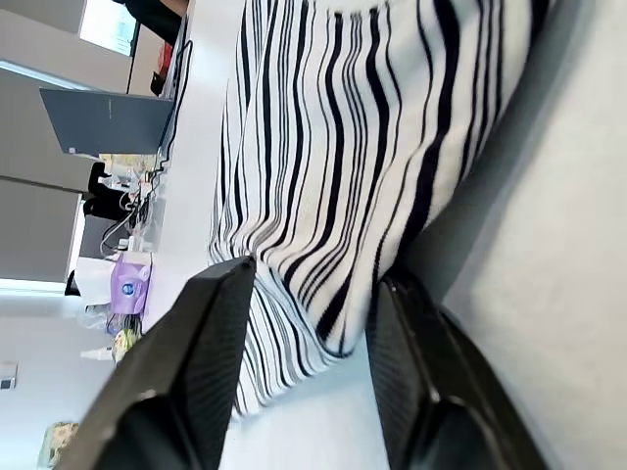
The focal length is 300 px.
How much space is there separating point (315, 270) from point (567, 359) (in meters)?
0.068

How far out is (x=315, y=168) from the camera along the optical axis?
0.401 feet

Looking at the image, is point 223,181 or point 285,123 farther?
point 223,181

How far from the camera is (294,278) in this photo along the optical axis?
0.109m

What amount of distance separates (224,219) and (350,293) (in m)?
0.165

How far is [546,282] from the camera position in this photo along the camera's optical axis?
0.218 feet

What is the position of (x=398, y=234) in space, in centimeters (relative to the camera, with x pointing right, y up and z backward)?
(2.1, 0.4, -7.3)

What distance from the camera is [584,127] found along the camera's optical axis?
6.4 centimetres

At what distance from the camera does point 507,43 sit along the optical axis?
0.213 feet

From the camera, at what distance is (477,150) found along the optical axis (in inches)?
2.71

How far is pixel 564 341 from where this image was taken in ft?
0.211

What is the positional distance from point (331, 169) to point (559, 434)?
0.323ft

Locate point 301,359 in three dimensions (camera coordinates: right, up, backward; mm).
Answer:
(-6, -43, -117)

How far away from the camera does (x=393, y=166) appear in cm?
8.2

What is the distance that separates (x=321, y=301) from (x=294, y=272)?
2.4cm

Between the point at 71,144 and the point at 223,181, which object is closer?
the point at 223,181

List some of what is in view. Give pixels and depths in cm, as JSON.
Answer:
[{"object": "dark flat screen", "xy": [108, 120], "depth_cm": 70.9}, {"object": "purple packet", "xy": [129, 291], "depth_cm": 65.5}]
